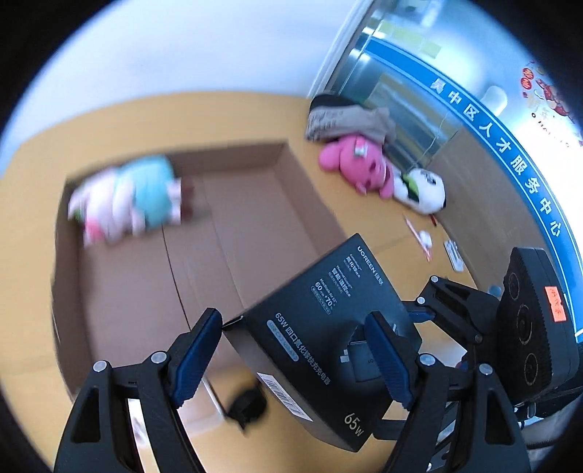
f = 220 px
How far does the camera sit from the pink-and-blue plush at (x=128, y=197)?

about 250 mm

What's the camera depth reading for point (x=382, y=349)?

about 92 mm

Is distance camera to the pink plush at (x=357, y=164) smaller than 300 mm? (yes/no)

no

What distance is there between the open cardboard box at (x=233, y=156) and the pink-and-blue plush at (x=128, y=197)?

about 237 mm

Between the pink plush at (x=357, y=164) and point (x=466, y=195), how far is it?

about 462 mm

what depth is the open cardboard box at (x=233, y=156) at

about 422 mm

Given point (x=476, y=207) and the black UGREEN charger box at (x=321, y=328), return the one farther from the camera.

point (x=476, y=207)

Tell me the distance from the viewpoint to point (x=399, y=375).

about 73 mm

